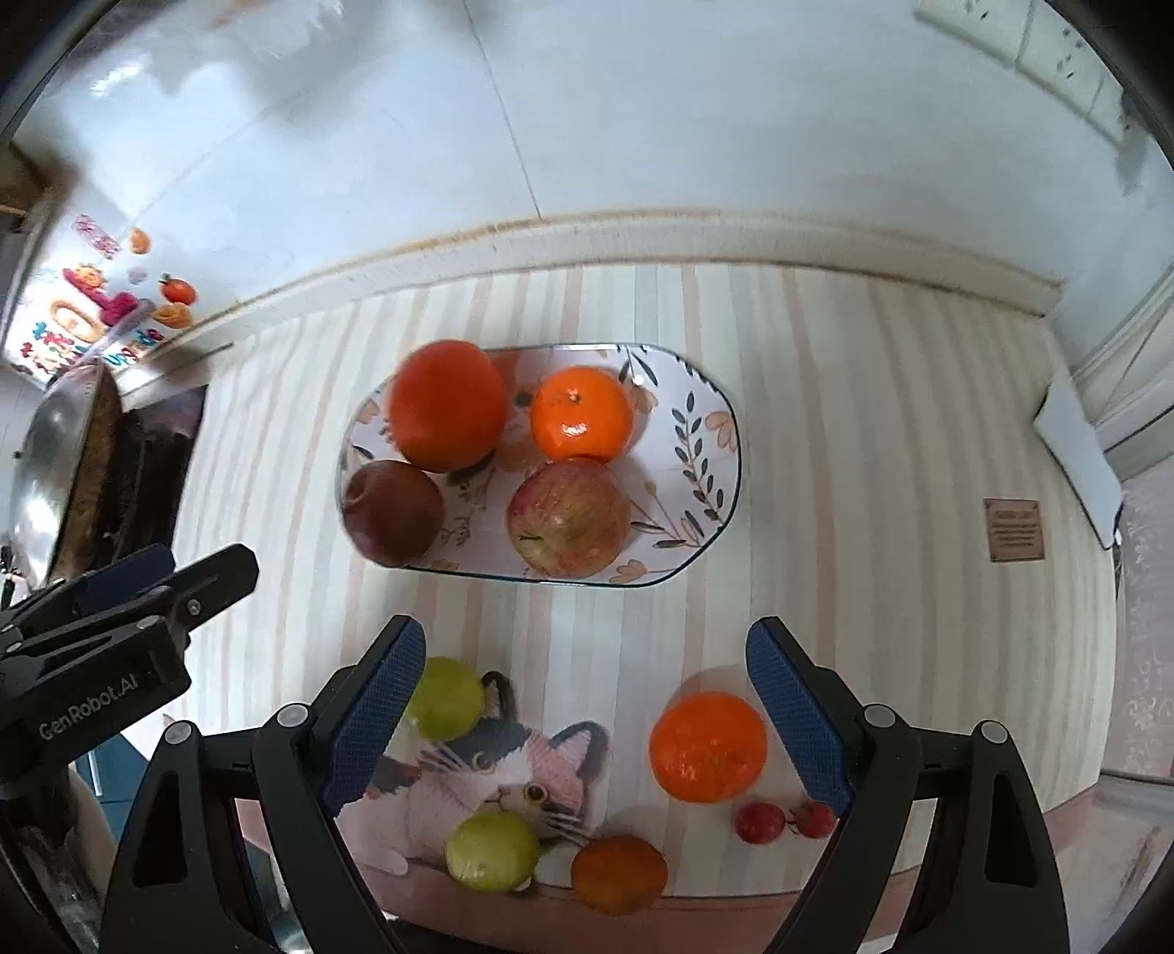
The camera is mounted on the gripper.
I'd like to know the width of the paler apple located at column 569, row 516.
Looks like 6.2cm.
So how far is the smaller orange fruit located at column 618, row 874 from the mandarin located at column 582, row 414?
Estimated: 25.9cm.
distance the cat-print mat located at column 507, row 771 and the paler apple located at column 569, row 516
Straight line: 17.4cm.
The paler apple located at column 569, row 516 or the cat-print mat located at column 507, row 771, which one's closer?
The closer one is the paler apple.
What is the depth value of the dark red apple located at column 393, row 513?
Around 24.3cm.
